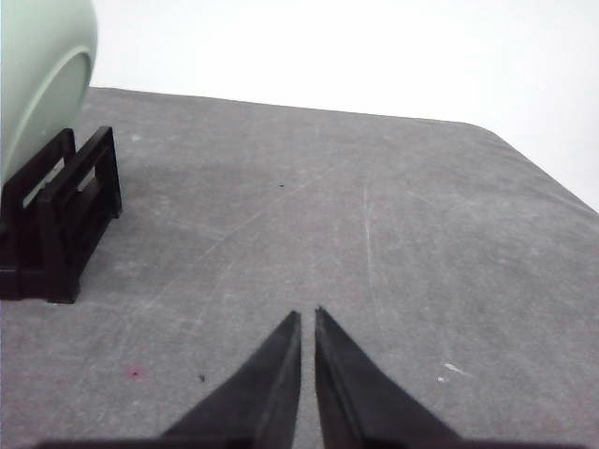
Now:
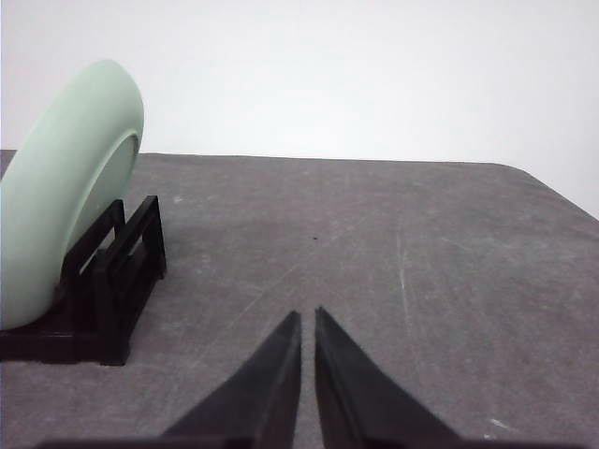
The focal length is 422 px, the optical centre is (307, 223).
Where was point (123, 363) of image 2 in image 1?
[72, 301]
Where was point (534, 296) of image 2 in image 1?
[493, 250]
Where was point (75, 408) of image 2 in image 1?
[19, 345]
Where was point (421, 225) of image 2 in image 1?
[389, 179]
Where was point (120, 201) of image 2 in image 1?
[70, 130]
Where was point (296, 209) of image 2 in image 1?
[263, 155]
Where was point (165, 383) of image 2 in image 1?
[117, 322]
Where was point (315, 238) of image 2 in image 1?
[282, 185]
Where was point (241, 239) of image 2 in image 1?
[203, 183]
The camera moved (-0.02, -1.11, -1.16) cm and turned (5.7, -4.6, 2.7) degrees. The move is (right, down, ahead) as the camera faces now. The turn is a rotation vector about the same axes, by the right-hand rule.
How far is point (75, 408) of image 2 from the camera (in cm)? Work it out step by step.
Same point in image 1: (19, 345)
Lens distortion: small
With the camera's turn undone = (19, 345) rotated by (-5.7, 4.6, -2.7) degrees = (64, 397)
Parallax in x = 64 − 75 = -11 px
Pixels from centre = 64 − 307 = -243 px
Depth = (focal length × move right − pixels from centre × move ahead) ÷ parallax = (422 × (-0.02) − (-243) × (-1.16)) ÷ (-11) = (-8.44 − 281.88) ÷ (-11) = -290.32 ÷ (-11) = 26.4 cm
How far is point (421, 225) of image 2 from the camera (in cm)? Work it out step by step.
Same point in image 1: (389, 179)
Lens distortion: small
With the camera's turn undone = (389, 179) rotated by (-5.7, 4.6, -2.7) degrees = (423, 216)
Parallax in y = 216 − 225 = -9 px, too small to triangulate
Depth ≈ 51.6 cm
